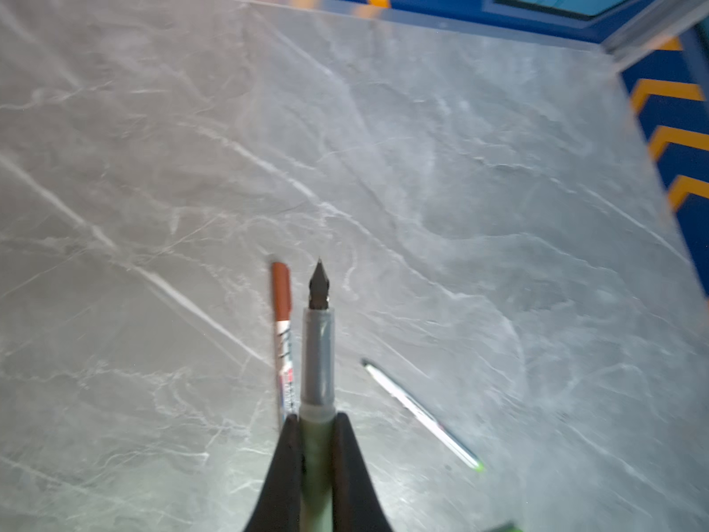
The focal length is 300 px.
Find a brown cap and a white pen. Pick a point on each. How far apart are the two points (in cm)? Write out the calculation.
Brown cap: at (282, 294), depth ≈ 22.6 cm
White pen: at (382, 379), depth ≈ 24.0 cm
Gap across the image ≈ 10.3 cm
Depth gap = 24.0 − 22.6 = 1.4 cm
Distance = √(gap across the image² + depth gap²) = √(10.3² + 1.4²) = 10.4 cm
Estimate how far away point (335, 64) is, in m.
0.30
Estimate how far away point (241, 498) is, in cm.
19.9
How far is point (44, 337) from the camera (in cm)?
18.4
